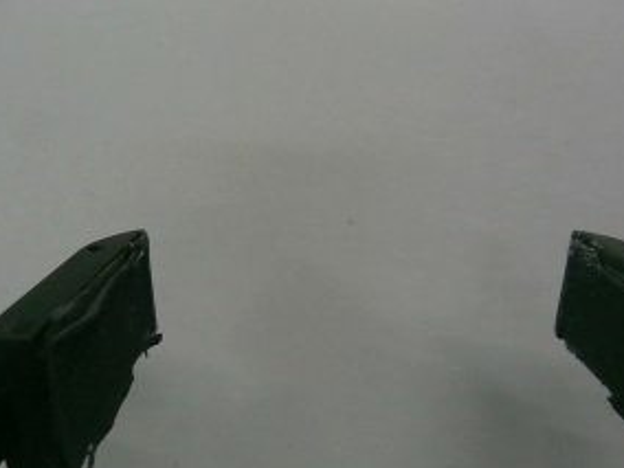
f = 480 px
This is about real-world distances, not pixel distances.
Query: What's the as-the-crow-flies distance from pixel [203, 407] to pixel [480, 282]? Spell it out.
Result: eight centimetres
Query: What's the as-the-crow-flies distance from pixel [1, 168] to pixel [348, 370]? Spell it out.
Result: thirteen centimetres
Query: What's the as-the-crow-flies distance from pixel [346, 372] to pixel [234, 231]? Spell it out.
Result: five centimetres
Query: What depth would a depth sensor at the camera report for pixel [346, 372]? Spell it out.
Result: twelve centimetres
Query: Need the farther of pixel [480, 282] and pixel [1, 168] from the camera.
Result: pixel [1, 168]
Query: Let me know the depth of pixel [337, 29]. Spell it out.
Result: nineteen centimetres
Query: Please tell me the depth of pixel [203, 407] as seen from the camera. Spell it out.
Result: twelve centimetres
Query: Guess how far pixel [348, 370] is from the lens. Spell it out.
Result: twelve centimetres
